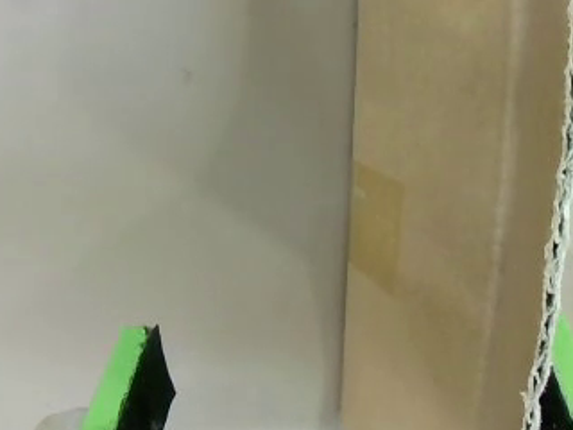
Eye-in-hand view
point column 312, row 335 compared to point column 149, row 409, nearer - Point column 149, row 409.
point column 296, row 368 depth (from camera) - 30.6cm.
distance from camera to point column 92, row 228 - 24.9cm.
point column 296, row 368–point column 332, row 321 distance - 2.8cm.
point column 401, row 172 depth - 24.0cm.
